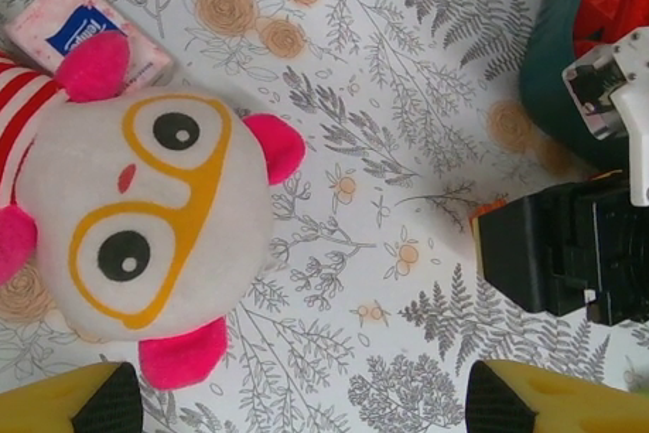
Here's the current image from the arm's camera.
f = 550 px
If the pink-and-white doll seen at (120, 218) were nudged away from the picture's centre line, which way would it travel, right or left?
left

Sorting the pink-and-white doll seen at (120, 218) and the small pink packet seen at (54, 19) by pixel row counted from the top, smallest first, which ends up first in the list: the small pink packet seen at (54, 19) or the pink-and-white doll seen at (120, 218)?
the small pink packet

